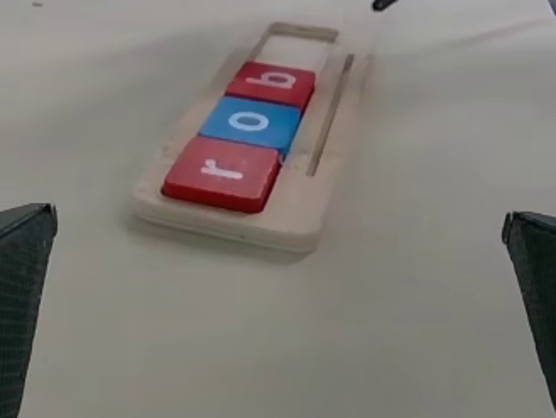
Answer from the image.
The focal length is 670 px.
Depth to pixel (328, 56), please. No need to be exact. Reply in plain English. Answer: Maybe 13 inches.
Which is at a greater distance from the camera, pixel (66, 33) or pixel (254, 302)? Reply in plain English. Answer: Looks like pixel (66, 33).
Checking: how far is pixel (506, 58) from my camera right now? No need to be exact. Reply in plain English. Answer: I'd estimate 14 inches.
